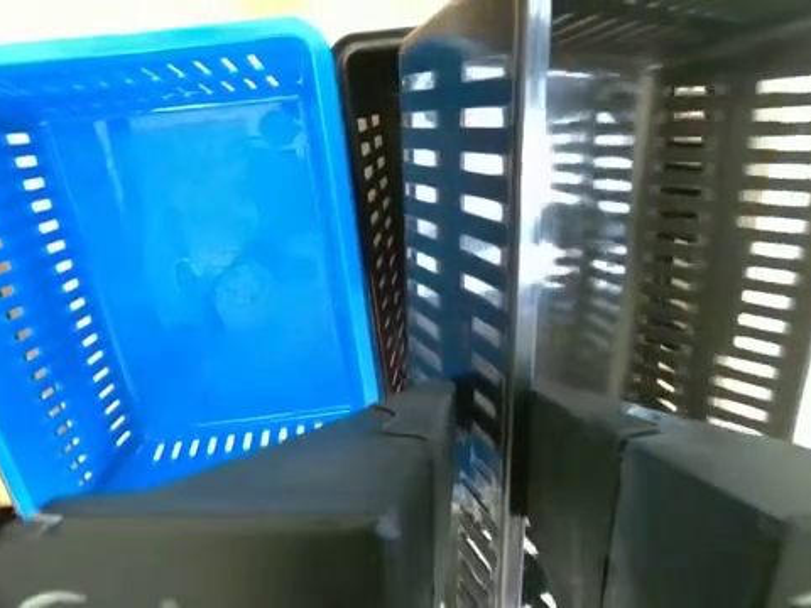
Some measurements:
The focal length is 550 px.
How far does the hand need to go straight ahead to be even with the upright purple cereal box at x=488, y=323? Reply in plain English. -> I can't find the upright purple cereal box in this picture.
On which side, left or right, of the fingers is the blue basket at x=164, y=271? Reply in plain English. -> For the blue basket at x=164, y=271, it's left.
